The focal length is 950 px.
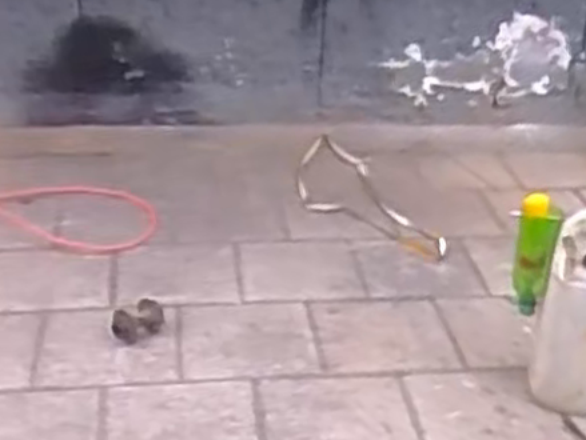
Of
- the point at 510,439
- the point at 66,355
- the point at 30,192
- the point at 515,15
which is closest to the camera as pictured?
the point at 510,439

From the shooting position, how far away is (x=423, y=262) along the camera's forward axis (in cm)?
192.4

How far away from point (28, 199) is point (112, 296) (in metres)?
0.390

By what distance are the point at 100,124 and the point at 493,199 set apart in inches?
37.96

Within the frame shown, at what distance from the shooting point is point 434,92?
95.31 inches

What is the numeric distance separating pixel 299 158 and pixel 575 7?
2.555ft

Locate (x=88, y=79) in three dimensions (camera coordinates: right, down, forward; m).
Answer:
(-0.489, -0.337, 2.279)

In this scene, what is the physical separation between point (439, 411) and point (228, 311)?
451mm

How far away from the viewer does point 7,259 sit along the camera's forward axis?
1.819m

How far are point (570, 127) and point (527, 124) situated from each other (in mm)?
108

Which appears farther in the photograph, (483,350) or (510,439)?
(483,350)

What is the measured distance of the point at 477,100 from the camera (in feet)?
8.038

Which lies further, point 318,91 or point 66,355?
point 318,91

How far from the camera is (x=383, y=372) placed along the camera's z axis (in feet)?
5.101

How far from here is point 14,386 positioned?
1.497m

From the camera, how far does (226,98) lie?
2.363 meters

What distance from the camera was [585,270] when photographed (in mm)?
1377

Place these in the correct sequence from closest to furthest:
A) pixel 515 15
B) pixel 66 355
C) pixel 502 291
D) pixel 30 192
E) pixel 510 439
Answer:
pixel 510 439
pixel 66 355
pixel 502 291
pixel 30 192
pixel 515 15

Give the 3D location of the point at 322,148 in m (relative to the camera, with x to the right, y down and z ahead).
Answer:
(0.070, -0.171, 2.285)

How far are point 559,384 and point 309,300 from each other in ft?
1.585

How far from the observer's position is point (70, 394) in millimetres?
1503

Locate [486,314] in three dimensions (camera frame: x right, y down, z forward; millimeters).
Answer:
(355, 173, 1739)

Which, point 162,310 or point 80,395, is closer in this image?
point 80,395
